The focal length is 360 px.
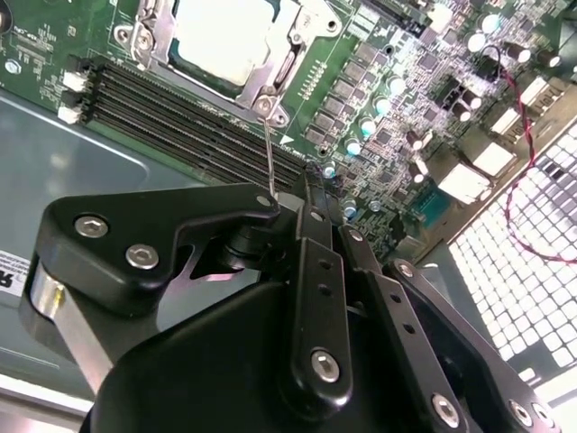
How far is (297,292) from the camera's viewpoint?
0.078 meters

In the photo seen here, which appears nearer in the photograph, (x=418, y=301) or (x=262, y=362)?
(x=262, y=362)

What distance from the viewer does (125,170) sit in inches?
8.58

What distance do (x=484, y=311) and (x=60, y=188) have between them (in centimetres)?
25.8

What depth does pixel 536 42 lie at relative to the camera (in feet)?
0.583

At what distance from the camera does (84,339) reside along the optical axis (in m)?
0.067

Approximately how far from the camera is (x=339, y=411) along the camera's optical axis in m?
0.063

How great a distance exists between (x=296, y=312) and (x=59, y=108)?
0.192 meters

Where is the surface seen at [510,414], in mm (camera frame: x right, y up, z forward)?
(47, -42, 75)

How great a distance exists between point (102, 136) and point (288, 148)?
11.5 cm

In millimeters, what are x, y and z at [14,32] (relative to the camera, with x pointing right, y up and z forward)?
(-145, 98, 189)

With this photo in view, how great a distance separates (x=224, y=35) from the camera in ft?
0.582

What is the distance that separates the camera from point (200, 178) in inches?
9.15

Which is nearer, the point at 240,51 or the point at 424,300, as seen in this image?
the point at 424,300

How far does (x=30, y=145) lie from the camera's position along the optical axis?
0.713 feet

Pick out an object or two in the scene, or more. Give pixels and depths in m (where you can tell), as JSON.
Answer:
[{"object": "locking lever", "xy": [270, 153]}, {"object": "cpu cover", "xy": [267, 89], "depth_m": 0.195}]

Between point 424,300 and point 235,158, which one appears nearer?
point 424,300

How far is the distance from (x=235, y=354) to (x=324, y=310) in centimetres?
2.1
